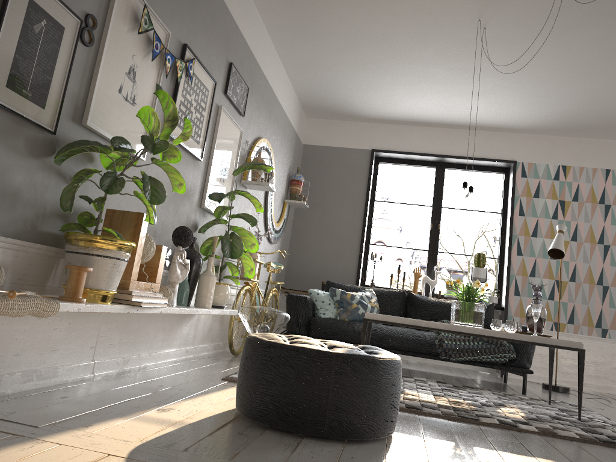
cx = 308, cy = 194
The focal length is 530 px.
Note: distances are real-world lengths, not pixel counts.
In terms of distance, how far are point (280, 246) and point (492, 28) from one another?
3452 millimetres

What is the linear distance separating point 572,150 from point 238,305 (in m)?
4.57

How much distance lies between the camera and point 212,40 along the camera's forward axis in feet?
12.6

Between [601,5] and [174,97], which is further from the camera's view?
[601,5]

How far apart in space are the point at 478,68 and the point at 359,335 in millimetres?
2840

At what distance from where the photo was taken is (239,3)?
4306 mm

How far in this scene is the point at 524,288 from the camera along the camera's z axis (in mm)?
6393

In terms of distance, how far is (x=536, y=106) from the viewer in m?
5.95

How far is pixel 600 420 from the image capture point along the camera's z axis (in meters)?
3.51

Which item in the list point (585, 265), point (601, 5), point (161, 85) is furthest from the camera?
point (585, 265)

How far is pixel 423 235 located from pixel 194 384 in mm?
35503

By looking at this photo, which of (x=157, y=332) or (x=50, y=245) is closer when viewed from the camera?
(x=50, y=245)

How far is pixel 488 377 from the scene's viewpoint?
5.82 metres

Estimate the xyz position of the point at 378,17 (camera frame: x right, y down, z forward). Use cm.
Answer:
(61, -153, 460)

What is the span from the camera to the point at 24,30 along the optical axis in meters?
2.00

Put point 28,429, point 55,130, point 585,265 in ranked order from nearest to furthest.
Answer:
point 28,429
point 55,130
point 585,265

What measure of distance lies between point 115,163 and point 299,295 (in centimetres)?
315

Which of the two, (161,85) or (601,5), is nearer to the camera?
(161,85)

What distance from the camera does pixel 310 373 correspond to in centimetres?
208

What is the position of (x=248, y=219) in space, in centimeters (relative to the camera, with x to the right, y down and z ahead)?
(-44, 19, 394)

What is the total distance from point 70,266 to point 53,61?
84 cm

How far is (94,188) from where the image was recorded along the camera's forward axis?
2.59 m

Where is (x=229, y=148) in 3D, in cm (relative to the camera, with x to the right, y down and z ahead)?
(-64, -38, 434)
